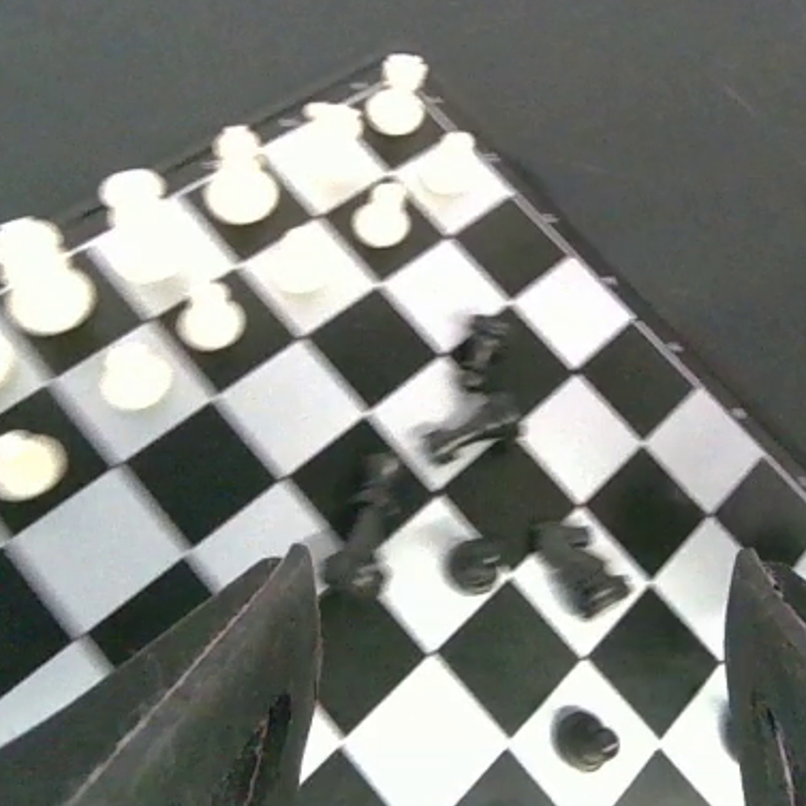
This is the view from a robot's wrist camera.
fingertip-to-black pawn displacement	0.6 inches to the right, 5.0 inches down and 3.3 inches forward
